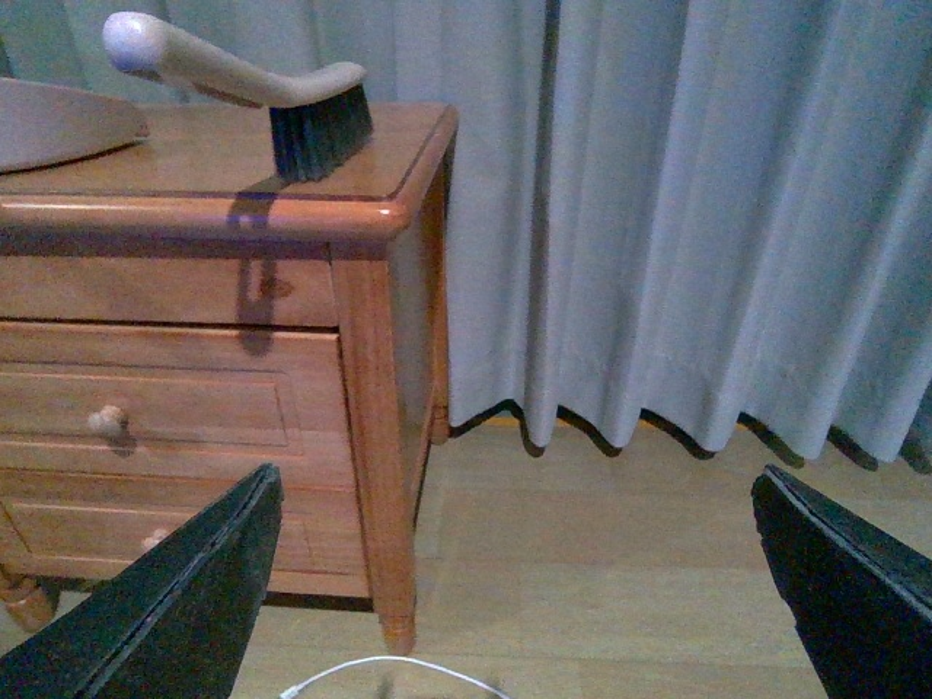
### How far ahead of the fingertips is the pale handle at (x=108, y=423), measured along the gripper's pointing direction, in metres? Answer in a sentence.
The axial distance from the jaws to the pale handle at (x=108, y=423) is 0.282m.

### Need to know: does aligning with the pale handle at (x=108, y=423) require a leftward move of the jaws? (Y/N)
Y

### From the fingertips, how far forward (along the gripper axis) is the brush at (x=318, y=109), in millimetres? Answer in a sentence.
The approach-axis offset between the TCP and the brush at (x=318, y=109) is 367mm.

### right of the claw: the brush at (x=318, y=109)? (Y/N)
N

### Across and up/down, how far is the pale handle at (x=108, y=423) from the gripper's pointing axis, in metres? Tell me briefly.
Move 0.285m to the left and 0.197m down.

